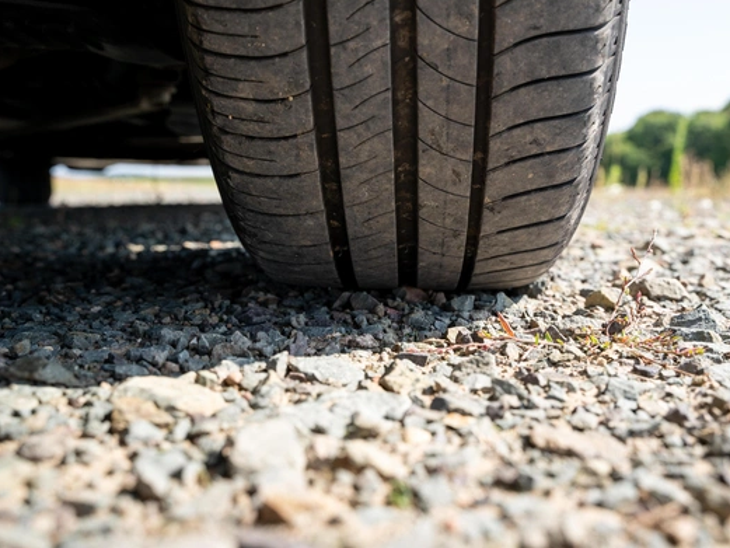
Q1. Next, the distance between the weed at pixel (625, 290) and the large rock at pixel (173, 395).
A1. The segment joining the weed at pixel (625, 290) and the large rock at pixel (173, 395) has a length of 20.3 cm.

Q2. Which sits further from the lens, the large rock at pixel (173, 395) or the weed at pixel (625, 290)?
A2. Checking the weed at pixel (625, 290) against the large rock at pixel (173, 395), the farther from the camera turns out to be the weed.

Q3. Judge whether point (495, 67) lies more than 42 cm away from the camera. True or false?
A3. false

